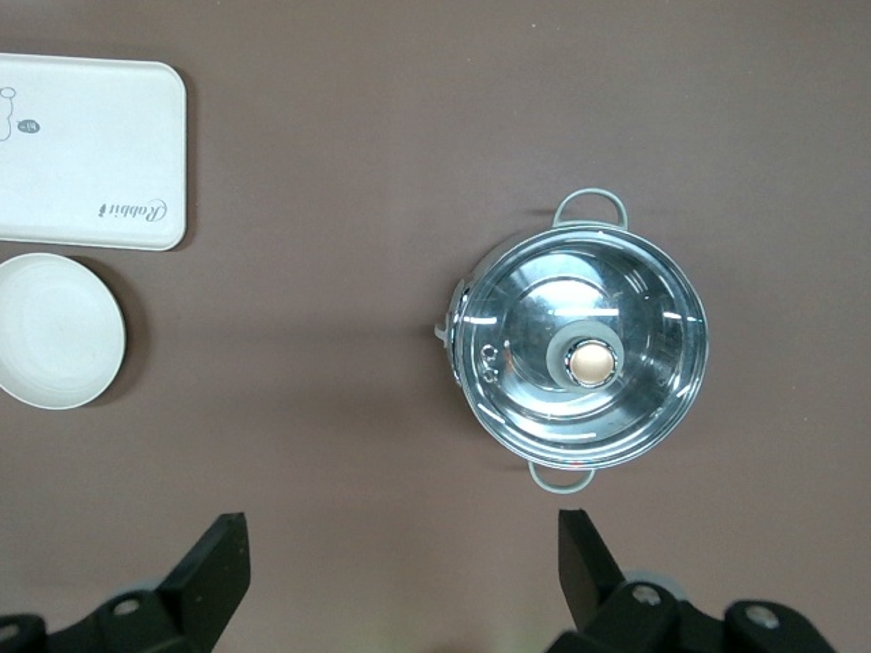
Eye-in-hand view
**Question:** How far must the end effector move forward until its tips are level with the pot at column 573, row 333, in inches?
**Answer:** 12.4 in

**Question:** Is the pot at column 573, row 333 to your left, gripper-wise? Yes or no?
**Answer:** No

